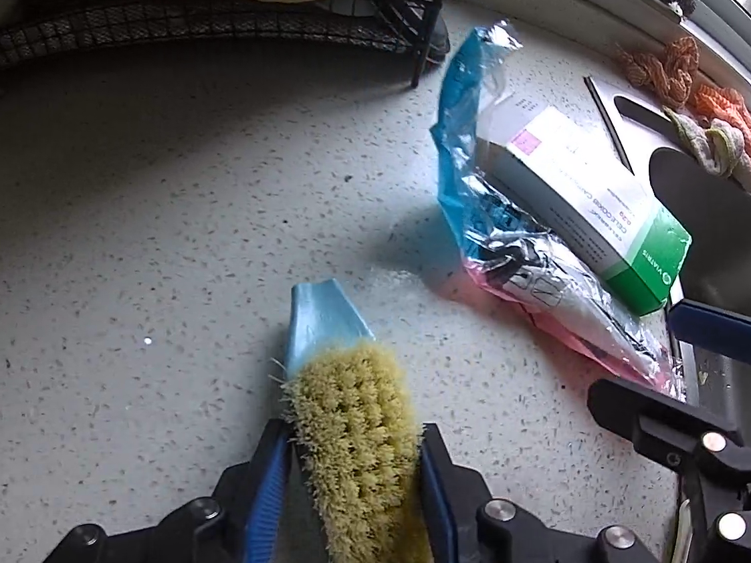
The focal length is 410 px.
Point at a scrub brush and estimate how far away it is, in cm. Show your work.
Pixel: (364, 478)
Endpoints: (305, 475), (418, 445)
Size in pixels = sqrt((418 - 305)^2 + (475 - 445)^2) = 117 px
Actual size ≈ 2.8 cm
Distance from the camera = focal length * actual size / size in pixels = 410 * 2.8 / 117 = 9.8 cm
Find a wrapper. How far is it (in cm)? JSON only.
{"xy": [517, 271], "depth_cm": 14.8}
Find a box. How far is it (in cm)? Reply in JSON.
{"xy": [584, 197], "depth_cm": 15.5}
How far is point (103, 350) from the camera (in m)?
0.132
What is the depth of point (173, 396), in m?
0.131
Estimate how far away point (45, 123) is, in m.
0.161
